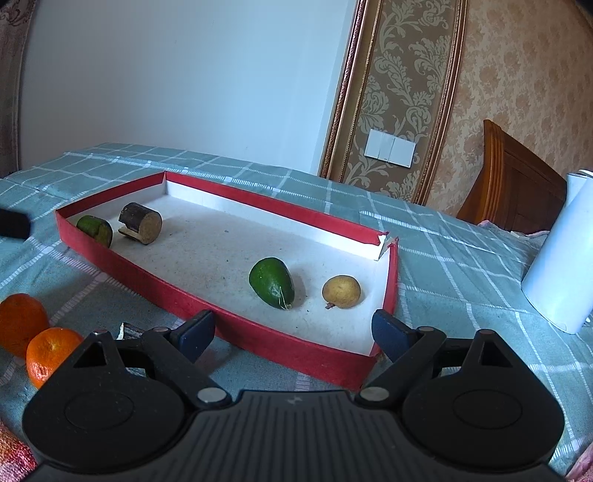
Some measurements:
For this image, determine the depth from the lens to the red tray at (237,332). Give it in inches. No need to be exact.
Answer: 6in
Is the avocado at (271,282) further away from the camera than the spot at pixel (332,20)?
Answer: no
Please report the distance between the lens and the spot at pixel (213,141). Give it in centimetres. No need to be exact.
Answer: 81cm
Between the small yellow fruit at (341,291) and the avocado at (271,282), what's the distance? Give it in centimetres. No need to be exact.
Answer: 6cm
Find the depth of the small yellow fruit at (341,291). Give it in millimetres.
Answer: 210mm
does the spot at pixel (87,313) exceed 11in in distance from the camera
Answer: no
